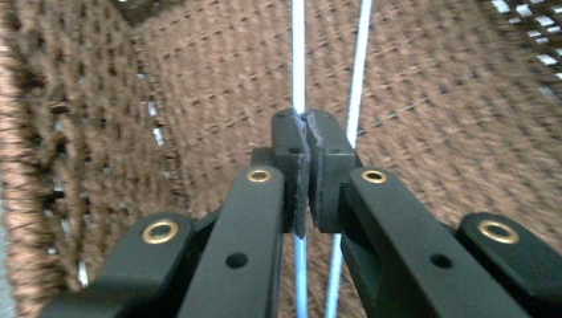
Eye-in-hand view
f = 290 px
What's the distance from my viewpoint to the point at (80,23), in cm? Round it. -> 15
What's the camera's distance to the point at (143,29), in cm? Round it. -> 23
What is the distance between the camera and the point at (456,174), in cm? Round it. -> 17
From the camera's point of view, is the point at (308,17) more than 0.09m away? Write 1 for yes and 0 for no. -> 1
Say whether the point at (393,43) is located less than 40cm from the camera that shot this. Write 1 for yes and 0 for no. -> 1
